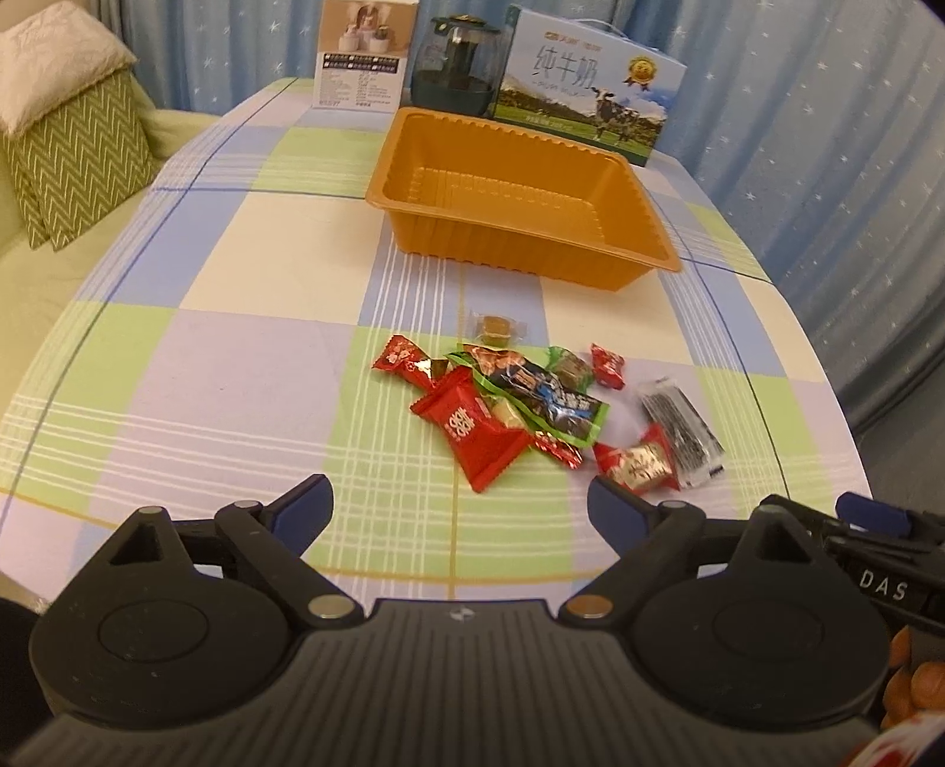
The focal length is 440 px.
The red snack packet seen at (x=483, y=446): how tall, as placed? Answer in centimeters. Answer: 3.4
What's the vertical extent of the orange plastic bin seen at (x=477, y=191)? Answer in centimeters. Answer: 6.3
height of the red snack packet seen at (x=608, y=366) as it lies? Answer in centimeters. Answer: 1.9
